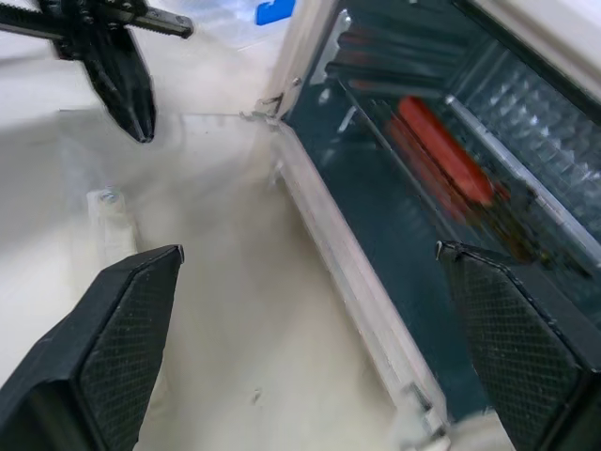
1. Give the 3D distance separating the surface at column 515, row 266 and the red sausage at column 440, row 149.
approximately 229 mm
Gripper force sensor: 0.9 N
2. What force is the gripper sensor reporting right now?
The gripper force sensor reads 0.9 N.
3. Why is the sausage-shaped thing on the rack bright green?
It's not green, it's red.
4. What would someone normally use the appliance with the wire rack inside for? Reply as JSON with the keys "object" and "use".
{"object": "toaster oven", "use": "heating, toasting or baking food"}
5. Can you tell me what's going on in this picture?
Two black gripper fingers are in front of an open, small oven-like appliance with a red sausage-shaped item on the rack inside.
